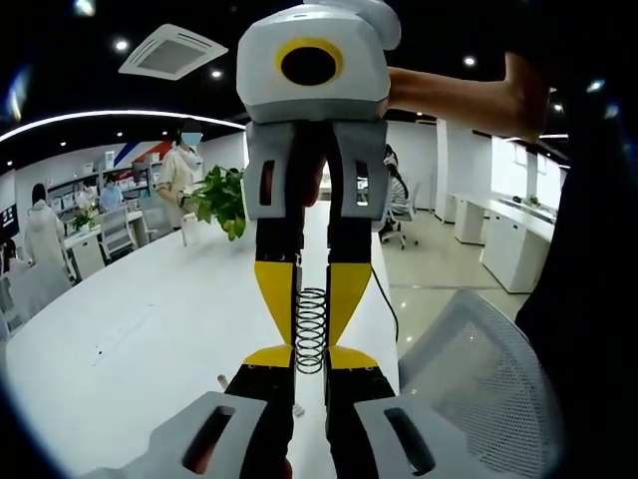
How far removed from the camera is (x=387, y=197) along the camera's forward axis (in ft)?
0.338

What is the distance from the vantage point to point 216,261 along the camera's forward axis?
0.696 metres

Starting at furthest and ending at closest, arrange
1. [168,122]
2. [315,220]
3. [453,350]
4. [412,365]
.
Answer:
1. [168,122]
2. [315,220]
3. [412,365]
4. [453,350]

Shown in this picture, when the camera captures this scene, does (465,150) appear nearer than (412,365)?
No

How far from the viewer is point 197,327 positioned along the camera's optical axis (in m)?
0.382

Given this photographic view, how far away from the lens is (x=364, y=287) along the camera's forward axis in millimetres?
101

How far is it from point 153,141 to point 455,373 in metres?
6.747

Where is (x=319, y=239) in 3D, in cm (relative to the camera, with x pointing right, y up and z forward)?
(2.7, 3.9, 88.2)

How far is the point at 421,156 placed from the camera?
179.26 inches

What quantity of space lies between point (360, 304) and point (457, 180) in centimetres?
475.7

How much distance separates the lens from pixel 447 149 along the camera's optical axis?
353.3 cm

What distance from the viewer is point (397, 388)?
250 mm

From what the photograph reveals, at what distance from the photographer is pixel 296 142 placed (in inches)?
4.21

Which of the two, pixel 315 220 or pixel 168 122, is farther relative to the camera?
pixel 168 122

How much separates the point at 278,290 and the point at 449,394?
292 millimetres

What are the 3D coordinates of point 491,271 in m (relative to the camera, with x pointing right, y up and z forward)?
(2.256, -0.283, 1.933)

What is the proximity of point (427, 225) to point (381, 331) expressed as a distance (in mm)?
4311

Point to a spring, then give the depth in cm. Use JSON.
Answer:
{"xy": [311, 324], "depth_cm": 10.9}
